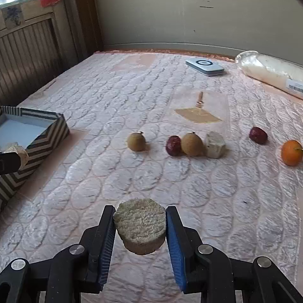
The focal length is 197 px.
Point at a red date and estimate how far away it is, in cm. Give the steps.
Pixel: (173, 145)
Opposite edges: (171, 135), (174, 156)
Apparent span = √((174 - 171)² + (156 - 135)²) = 21 px
Actual span ≈ 2.6 cm
Depth = focal length · actual span / apparent span = 197 · 2.6 / 21 = 24.4 cm
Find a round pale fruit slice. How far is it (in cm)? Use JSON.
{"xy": [140, 224], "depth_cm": 10.8}
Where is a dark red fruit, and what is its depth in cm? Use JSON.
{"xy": [258, 135], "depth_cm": 22.5}
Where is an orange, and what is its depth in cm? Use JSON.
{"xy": [291, 153], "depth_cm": 18.4}
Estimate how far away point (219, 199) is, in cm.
18.5
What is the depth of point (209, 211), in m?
0.18
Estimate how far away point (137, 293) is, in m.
0.13
